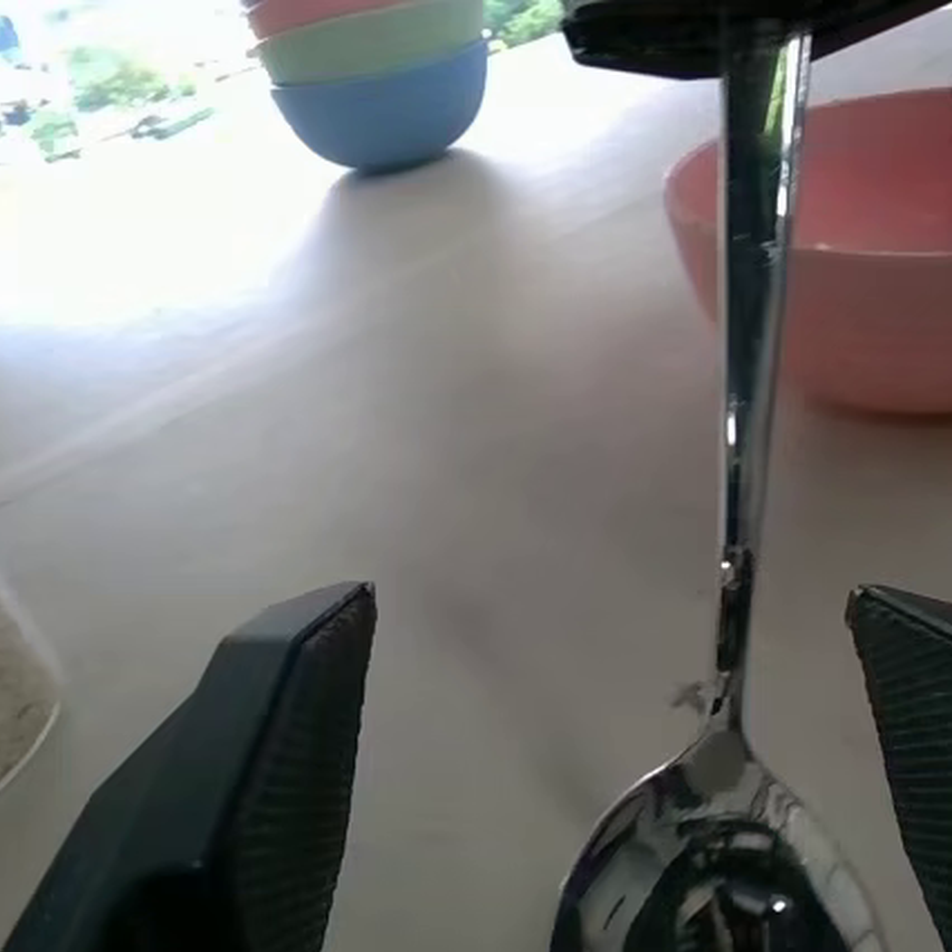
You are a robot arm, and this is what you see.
I need the width of the bowl at [392, 121]. Tell me briefly.

The bowl at [392, 121] is approximately 52 mm in width.

I'm curious how long the bowl at [392, 121] is. Tell me briefly.

The estimate for the length of the bowl at [392, 121] is 105 mm.

